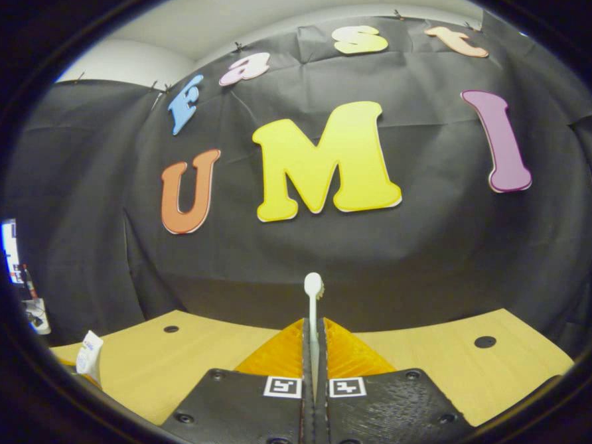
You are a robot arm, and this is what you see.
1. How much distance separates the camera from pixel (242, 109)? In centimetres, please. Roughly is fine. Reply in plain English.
From the viewpoint of this photo, pixel (242, 109) is 60 cm away.
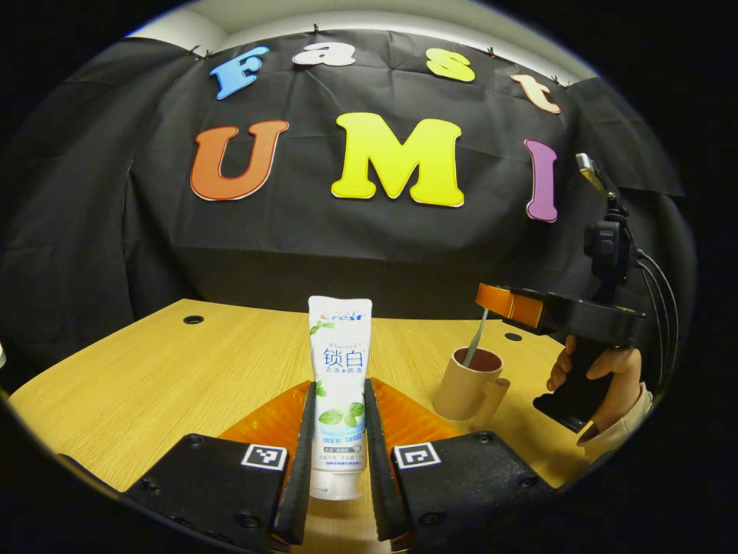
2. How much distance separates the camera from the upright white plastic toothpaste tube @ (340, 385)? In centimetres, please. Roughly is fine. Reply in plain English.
From the viewpoint of this photo, the upright white plastic toothpaste tube @ (340, 385) is 12 cm away.
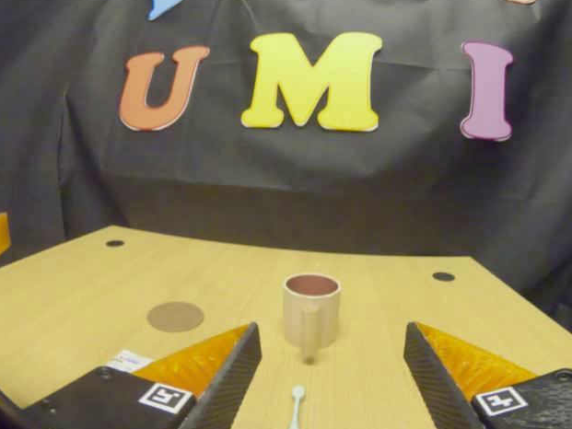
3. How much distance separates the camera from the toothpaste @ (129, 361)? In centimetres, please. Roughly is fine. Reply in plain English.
From the viewpoint of this photo, the toothpaste @ (129, 361) is 31 cm away.
